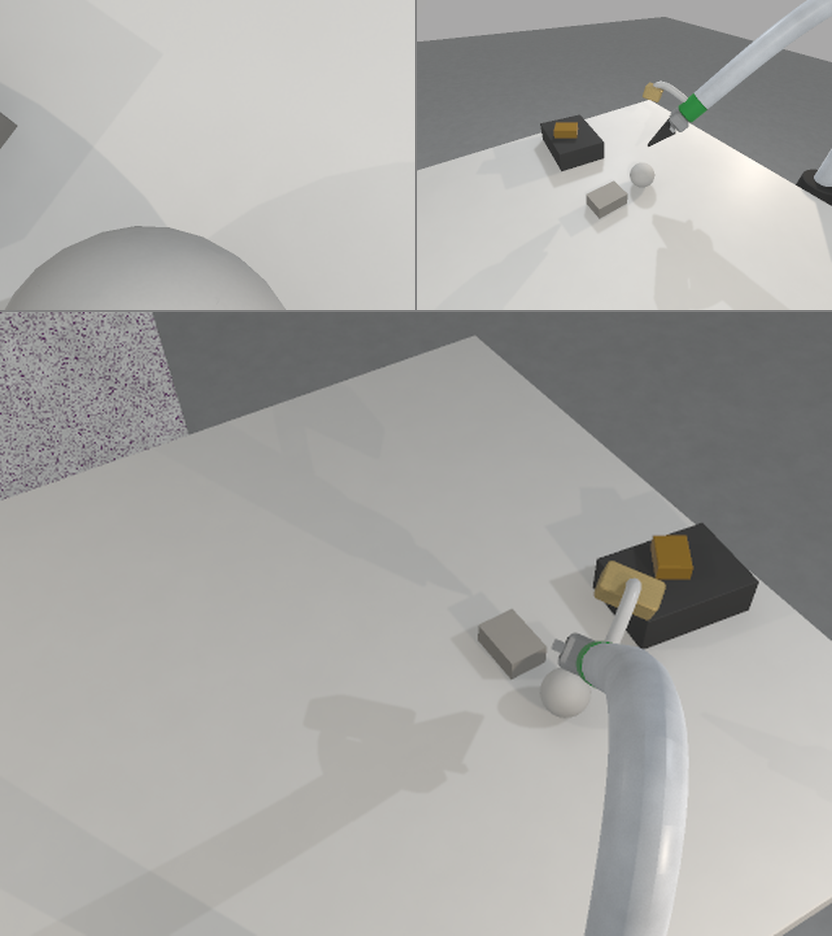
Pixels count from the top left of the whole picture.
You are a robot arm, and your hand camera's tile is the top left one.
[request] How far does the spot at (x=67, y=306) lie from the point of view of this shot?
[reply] From the look of it, the spot at (x=67, y=306) is 148mm from the camera.
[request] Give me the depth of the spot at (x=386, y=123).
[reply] The scene depth at the spot at (x=386, y=123) is 199mm.
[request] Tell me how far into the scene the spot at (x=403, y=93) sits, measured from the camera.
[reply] The z-distance from the camera to the spot at (x=403, y=93) is 199mm.
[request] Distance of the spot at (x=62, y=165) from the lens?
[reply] In this image, the depth of the spot at (x=62, y=165) is roughly 210mm.
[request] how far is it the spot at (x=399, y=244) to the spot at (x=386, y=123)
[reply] The spot at (x=386, y=123) lies at a distance from the spot at (x=399, y=244) of about 25mm.
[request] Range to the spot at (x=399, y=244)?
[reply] The distance between the lens and the spot at (x=399, y=244) is 193mm.
